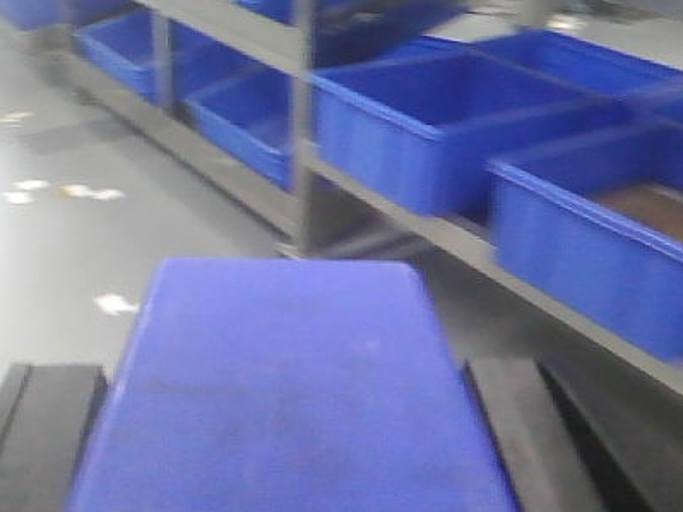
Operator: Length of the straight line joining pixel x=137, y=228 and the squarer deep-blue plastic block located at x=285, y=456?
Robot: 2256 millimeters
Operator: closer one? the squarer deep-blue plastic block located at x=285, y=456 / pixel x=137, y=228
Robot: the squarer deep-blue plastic block located at x=285, y=456
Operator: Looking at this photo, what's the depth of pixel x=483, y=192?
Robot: 1546 millimeters
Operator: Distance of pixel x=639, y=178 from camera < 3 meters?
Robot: yes
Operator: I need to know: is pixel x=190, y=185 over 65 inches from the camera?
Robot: yes
